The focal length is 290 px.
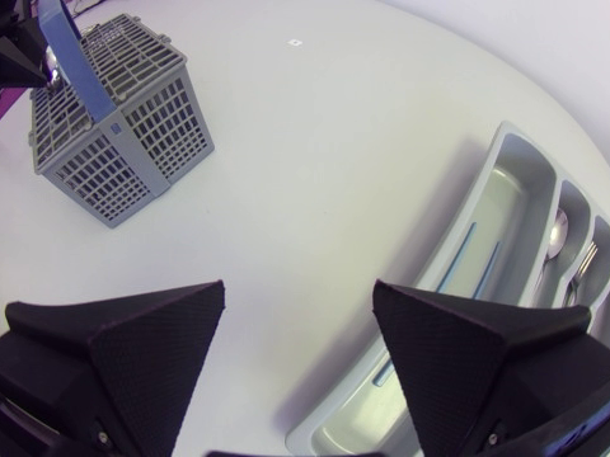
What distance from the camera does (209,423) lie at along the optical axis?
18.8 centimetres

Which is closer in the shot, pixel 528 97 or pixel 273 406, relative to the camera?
pixel 273 406

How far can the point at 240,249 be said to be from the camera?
246 millimetres

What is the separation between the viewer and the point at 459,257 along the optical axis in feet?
0.784

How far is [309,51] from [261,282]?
12.83 inches

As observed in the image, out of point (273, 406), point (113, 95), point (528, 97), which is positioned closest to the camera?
point (113, 95)

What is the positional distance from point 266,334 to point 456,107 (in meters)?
0.350

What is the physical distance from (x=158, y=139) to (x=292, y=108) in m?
0.159

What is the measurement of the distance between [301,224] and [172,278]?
0.415 feet

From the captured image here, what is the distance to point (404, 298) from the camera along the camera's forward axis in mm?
83

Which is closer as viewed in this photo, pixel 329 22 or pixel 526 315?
pixel 526 315

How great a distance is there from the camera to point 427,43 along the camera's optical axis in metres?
0.380

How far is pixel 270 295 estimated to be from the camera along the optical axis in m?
0.231

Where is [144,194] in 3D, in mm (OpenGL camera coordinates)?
(-157, 31, -251)

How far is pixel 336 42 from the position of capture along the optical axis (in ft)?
1.215

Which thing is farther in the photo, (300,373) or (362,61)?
(362,61)

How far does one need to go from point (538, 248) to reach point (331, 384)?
207 mm

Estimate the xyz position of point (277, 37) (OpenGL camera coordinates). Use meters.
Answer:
(-0.042, 0.297, -0.377)

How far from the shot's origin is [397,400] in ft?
0.637

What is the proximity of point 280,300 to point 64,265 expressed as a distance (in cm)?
24.6

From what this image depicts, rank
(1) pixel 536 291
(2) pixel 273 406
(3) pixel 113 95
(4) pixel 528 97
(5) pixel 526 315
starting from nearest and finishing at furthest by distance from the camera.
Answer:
(5) pixel 526 315, (3) pixel 113 95, (2) pixel 273 406, (1) pixel 536 291, (4) pixel 528 97

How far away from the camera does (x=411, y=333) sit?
78 millimetres

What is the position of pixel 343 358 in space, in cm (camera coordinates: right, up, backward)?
(3.1, -10.3, -21.1)
